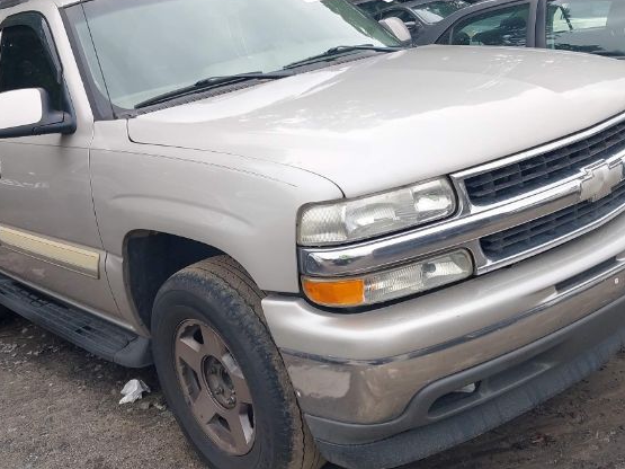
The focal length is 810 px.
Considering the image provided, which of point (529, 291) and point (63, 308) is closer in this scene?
point (529, 291)

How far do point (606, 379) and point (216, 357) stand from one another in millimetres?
1751

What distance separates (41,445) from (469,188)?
2.39 metres

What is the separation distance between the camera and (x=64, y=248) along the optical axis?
3638 millimetres

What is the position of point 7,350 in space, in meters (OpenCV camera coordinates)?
(-1.90, 0.72, 4.98)

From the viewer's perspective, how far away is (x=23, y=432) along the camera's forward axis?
3877 mm

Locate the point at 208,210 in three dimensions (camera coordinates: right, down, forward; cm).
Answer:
(-34, -8, 267)

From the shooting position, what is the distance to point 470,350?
2418mm

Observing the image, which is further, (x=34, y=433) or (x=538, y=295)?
(x=34, y=433)

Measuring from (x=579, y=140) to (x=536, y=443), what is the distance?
120 cm

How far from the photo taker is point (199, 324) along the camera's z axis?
289cm

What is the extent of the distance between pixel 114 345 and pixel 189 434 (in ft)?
1.90

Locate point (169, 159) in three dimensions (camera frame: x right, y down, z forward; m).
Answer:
(-0.50, -0.26, 2.84)

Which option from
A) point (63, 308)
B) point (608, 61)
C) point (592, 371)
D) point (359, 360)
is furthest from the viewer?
point (63, 308)

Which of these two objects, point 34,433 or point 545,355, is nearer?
point 545,355

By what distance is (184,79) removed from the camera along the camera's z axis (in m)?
3.42

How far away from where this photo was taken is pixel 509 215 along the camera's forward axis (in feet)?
8.20

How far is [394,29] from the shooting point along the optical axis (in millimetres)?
4604

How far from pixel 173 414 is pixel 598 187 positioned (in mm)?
1823

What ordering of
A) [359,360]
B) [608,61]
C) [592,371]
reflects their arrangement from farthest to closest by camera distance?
[608,61] → [592,371] → [359,360]

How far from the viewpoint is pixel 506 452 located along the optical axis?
316 centimetres

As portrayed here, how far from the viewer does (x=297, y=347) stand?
2451 mm

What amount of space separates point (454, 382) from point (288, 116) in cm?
105
